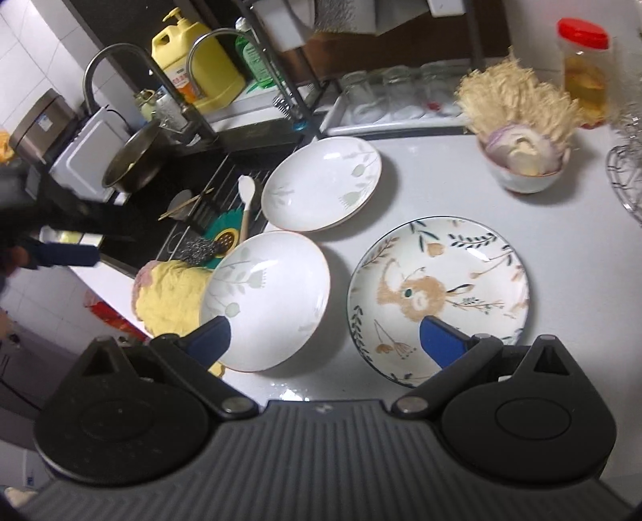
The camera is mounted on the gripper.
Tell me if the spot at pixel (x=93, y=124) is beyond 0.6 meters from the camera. Yep.
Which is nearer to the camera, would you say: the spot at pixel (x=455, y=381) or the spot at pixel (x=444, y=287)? The spot at pixel (x=455, y=381), I think.
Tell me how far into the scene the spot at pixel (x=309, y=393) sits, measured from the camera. Maybe 0.287 meters.
